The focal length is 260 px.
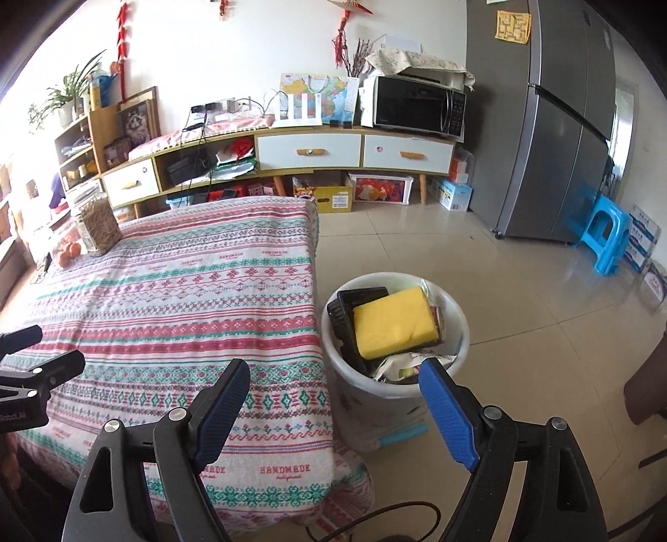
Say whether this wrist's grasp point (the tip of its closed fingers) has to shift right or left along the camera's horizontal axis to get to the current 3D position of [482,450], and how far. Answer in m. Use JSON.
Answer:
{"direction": "right", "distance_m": 0.042}

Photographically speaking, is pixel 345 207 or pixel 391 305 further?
pixel 345 207

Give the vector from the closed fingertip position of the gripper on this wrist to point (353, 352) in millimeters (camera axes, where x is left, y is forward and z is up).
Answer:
(-19, 152, -29)

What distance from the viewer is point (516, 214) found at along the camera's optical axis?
96.0cm

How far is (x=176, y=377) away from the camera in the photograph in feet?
0.727

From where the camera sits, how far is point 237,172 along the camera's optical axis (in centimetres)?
102.1

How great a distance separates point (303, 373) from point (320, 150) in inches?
42.46

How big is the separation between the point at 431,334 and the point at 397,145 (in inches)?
43.62

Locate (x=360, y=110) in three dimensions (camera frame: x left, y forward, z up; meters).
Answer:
(-0.131, 1.070, 0.937)

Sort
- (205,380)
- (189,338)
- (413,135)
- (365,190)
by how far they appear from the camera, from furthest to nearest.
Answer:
1. (365,190)
2. (413,135)
3. (189,338)
4. (205,380)

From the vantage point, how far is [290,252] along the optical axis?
398 mm

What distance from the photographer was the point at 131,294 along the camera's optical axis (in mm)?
312

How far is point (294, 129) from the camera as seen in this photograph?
0.962 m

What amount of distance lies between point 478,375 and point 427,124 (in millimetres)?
1070

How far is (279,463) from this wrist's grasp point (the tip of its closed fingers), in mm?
122

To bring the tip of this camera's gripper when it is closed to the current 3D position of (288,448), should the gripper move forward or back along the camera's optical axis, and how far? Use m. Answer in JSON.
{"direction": "forward", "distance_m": 0.058}

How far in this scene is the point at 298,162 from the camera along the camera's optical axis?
1065mm

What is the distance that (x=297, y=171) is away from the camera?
1.096m

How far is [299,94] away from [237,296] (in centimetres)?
112.3

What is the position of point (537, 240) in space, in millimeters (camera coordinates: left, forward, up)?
(-1191, 1144, 313)

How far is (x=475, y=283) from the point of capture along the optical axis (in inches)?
33.14

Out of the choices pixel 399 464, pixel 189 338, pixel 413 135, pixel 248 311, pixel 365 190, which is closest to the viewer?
pixel 189 338

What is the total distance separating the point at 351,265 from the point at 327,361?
0.641m

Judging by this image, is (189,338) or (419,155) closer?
(189,338)

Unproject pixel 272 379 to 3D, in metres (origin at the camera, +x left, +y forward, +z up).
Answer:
(0.062, 0.239, -0.085)

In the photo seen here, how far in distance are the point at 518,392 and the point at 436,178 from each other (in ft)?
4.188

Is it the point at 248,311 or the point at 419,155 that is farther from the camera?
the point at 419,155
